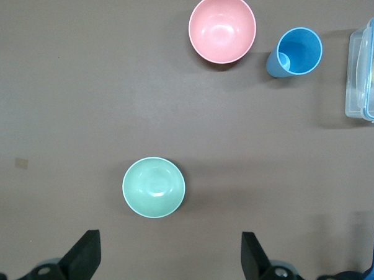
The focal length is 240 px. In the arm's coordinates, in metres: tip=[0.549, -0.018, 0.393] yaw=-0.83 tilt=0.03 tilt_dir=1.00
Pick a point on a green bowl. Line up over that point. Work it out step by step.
Green bowl: pixel (154, 188)
Spot straight below the gripper: (184, 160)
Error right in the image: about -0.069 m
Error up in the image: about -0.064 m
Image right, in the arm's axes = (cos(yaw), sin(yaw)) = (cos(-0.83), sin(-0.83)) = (0.675, -0.738)
Image up, in the arm's axes = (-sin(yaw), cos(yaw)) = (0.738, 0.675)
Move = error right * image right + error up * image up = -0.069 * (0.675, -0.738) + (-0.064) * (0.738, 0.675) = (-0.094, 0.008) m
Target = tip + move = (0.549, -0.018) + (-0.094, 0.008) = (0.455, -0.010) m
Length of the move = sqrt((-0.094)^2 + 0.008^2) = 0.094 m
Already lined up (within 0.02 m)? 0.094 >= 0.02, so no
